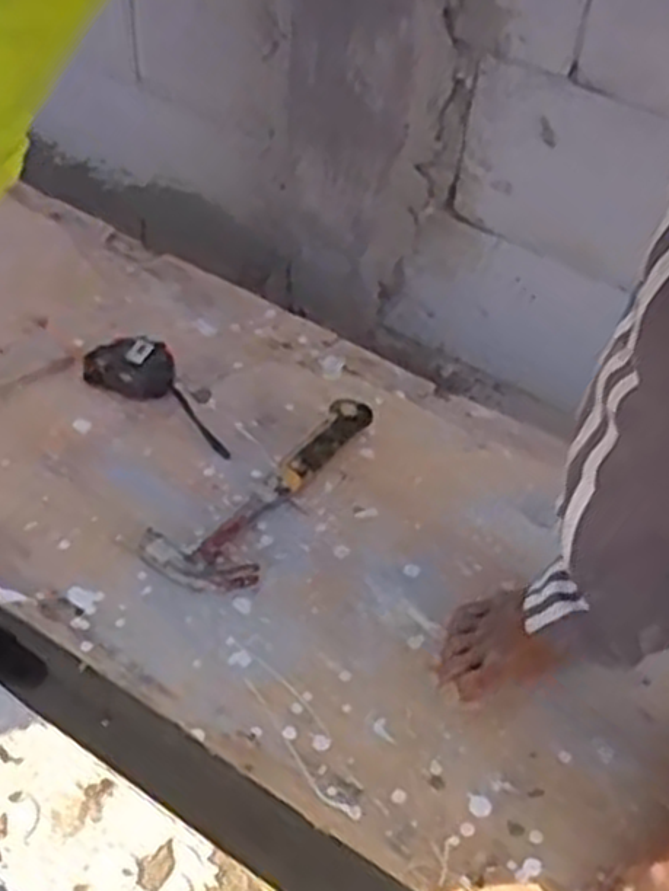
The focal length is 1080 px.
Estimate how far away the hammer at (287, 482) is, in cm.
102.4
